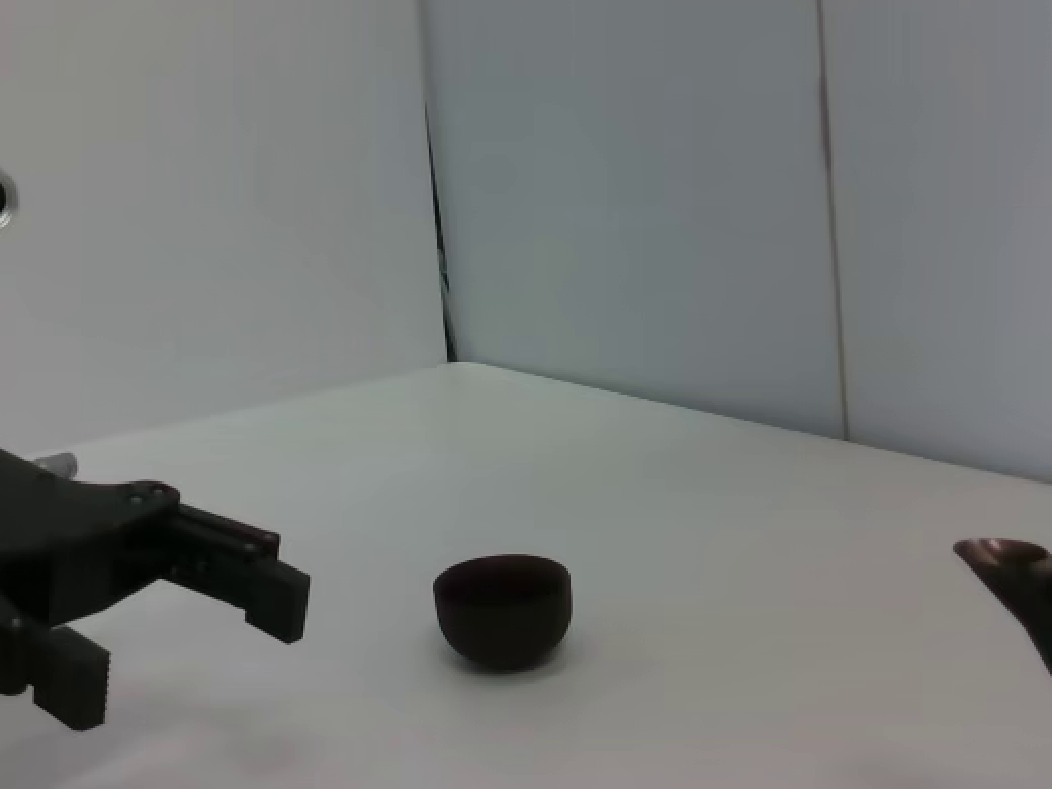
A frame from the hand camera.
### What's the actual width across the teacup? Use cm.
4.9 cm

